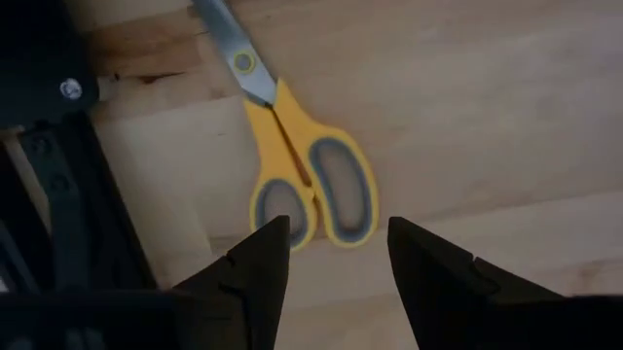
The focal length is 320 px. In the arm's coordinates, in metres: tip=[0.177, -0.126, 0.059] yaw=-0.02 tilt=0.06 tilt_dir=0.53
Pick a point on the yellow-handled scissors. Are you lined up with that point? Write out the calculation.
Yellow-handled scissors: at (296, 166)
Going straight down, the gripper lands at: (326, 173)
Gap right in the picture ≈ -0.016 m
Gap up in the picture ≈ 0.005 m
Picture right, in the arm's axes = (cos(yaw), sin(yaw)) = (cos(-0.02), sin(-0.02)) = (1.000, -0.020)
Picture up, in the arm's axes = (-sin(yaw), cos(yaw)) = (0.020, 1.000)
Move = gap right · picture right + gap up · picture up = -0.016 · (1.000, -0.020) + 0.005 · (0.020, 1.000) = (-0.016, 0.005) m
Goal = tip + move = (0.177, -0.126) + (-0.016, 0.005) = (0.161, -0.121) m
Length of the move = √((-0.016)² + 0.005²) = 0.017 m
Lined up (within 0.02 m)? 0.017 < 0.02, so yes
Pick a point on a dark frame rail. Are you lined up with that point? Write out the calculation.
Dark frame rail: at (67, 194)
Going straight down, the gripper lands at: (326, 173)
Gap right in the picture ≈ -0.135 m
Gap up in the picture ≈ -0.006 m
Picture right, in the arm's axes = (cos(yaw), sin(yaw)) = (cos(-0.02), sin(-0.02)) = (1.000, -0.020)
Picture up, in the arm's axes = (-sin(yaw), cos(yaw)) = (0.020, 1.000)
Move = gap right · picture right + gap up · picture up = -0.135 · (1.000, -0.020) + (-0.006) · (0.020, 1.000) = (-0.135, -0.003) m
Goal = tip + move = (0.177, -0.126) + (-0.135, -0.003) = (0.042, -0.129) m
Length of the move = √((-0.135)² + (-0.003)²) = 0.135 m
Lined up (within 0.02 m)? 0.135 ≥ 0.02, so no
